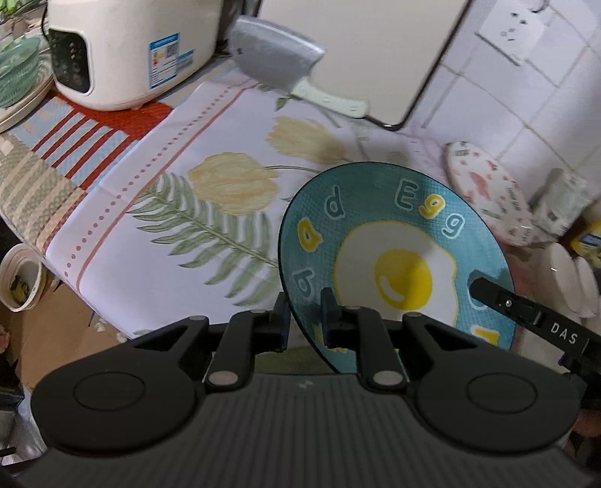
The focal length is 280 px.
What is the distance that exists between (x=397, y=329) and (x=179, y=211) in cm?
22.8

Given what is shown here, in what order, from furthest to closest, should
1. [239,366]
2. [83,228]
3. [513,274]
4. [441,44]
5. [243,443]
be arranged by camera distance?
[513,274]
[441,44]
[83,228]
[239,366]
[243,443]

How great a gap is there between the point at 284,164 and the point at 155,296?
0.196m

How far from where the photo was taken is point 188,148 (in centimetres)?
29.0

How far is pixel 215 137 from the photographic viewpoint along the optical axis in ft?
1.004

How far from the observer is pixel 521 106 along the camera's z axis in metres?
0.314

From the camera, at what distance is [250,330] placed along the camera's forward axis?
0.084 metres

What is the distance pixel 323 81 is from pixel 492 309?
368 millimetres

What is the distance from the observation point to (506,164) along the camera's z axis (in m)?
0.407

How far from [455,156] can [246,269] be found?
367 millimetres

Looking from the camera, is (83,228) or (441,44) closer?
(83,228)

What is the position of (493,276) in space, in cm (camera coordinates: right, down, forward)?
(16.0, 3.7, 19.5)

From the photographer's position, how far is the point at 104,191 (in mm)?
239

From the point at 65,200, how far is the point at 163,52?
0.679 ft

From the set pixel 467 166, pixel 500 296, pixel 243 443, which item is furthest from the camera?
pixel 467 166

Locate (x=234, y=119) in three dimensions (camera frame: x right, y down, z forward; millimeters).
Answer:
(-88, -143, 326)

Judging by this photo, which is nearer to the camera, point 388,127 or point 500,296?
point 500,296

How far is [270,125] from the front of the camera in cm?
33.5

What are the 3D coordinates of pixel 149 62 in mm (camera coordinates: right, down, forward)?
(-182, -201, 245)

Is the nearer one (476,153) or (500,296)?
(500,296)

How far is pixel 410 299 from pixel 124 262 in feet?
0.803

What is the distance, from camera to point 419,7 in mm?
251

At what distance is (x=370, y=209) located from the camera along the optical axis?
0.713 ft
